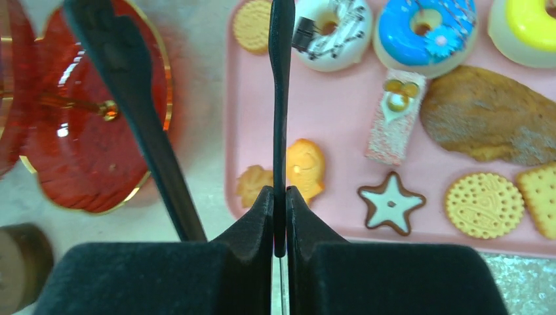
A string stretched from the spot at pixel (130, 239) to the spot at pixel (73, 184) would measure 3.7 inches.
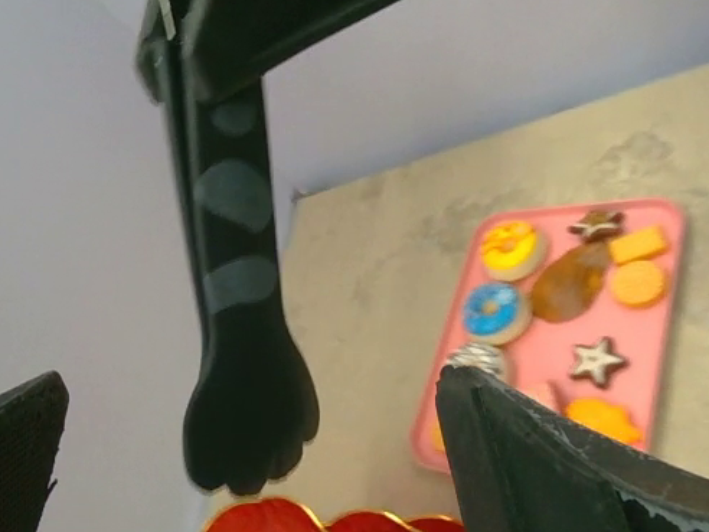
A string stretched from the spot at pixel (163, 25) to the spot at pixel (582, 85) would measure 29.4 inches.
